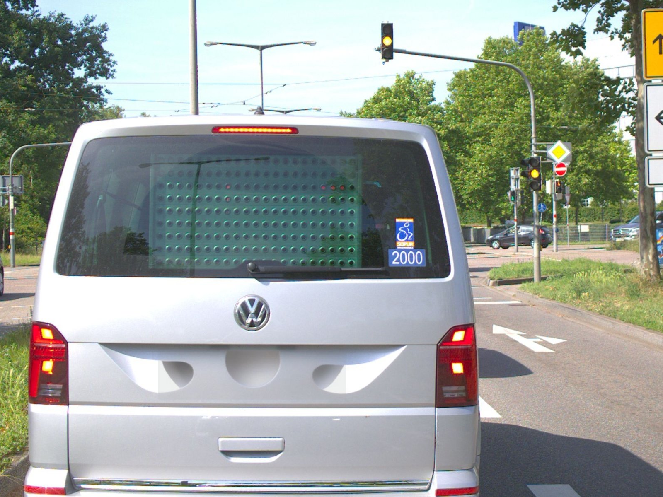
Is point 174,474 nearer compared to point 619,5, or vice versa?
point 174,474

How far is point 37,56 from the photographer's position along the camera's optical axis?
77.7 metres

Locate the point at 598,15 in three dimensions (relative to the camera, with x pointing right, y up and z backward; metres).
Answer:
(5.14, 4.46, -27.31)

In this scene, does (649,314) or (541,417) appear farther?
(649,314)

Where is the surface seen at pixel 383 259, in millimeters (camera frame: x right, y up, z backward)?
(201, -43, -5464)

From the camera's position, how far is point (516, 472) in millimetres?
8795

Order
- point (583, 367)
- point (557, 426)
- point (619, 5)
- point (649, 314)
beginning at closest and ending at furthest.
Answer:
point (557, 426)
point (583, 367)
point (649, 314)
point (619, 5)

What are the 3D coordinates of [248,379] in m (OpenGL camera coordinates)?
(-0.32, -0.50, -5.42)

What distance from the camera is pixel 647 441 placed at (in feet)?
33.3

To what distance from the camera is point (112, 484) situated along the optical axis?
17.8ft

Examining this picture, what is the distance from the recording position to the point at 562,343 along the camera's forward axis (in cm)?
1869

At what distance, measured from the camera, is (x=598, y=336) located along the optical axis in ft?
66.7

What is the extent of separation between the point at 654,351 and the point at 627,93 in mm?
10760

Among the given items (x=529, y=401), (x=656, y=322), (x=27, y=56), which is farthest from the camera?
(x=27, y=56)

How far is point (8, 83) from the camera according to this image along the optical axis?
7632cm

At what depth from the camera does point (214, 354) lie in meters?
5.36

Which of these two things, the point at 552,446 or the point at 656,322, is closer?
the point at 552,446

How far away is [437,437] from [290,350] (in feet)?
2.12

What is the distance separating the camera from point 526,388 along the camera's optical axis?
13.6 meters

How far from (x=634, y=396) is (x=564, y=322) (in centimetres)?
1020

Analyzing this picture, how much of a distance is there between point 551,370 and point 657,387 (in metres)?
1.62

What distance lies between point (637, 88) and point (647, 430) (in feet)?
57.8

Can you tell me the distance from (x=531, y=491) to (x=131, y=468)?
3408 mm
